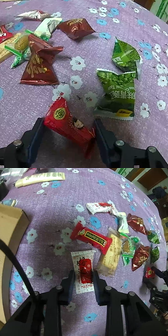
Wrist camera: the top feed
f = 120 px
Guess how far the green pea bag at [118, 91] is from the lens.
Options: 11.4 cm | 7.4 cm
11.4 cm
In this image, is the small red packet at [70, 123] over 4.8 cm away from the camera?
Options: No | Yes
Yes
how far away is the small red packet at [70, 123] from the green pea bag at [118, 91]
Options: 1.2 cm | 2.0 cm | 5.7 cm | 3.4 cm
5.7 cm
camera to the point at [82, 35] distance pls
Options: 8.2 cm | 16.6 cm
16.6 cm
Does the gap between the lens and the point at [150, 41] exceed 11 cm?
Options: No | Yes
Yes
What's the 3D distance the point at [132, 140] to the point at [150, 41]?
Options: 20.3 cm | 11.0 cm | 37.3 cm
20.3 cm
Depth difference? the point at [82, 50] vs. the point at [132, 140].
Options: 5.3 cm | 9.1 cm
5.3 cm
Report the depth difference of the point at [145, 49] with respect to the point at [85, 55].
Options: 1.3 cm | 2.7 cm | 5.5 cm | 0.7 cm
2.7 cm
